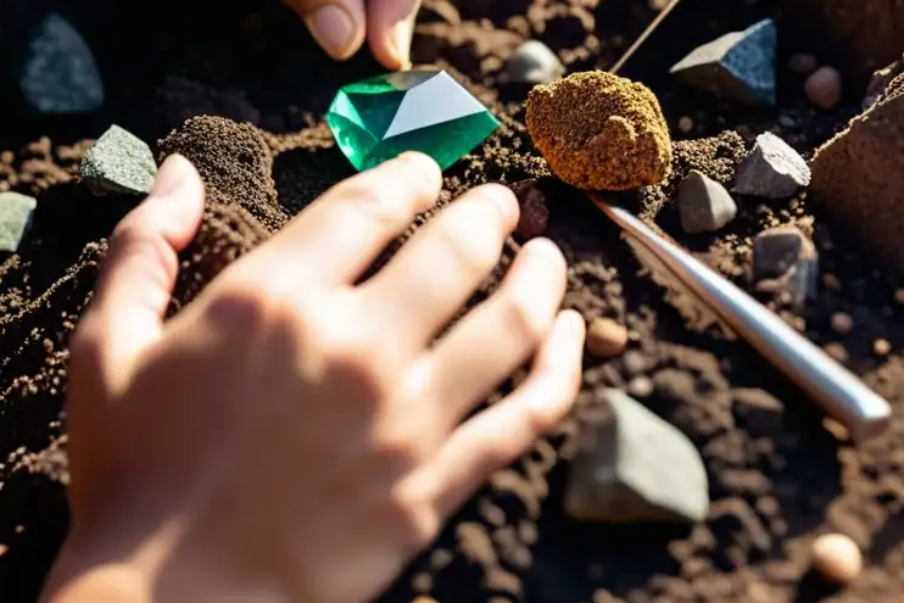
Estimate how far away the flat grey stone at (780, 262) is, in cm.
49.9
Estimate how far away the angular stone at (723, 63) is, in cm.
57.9
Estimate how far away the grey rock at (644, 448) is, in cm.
45.0
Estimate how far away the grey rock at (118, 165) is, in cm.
55.4
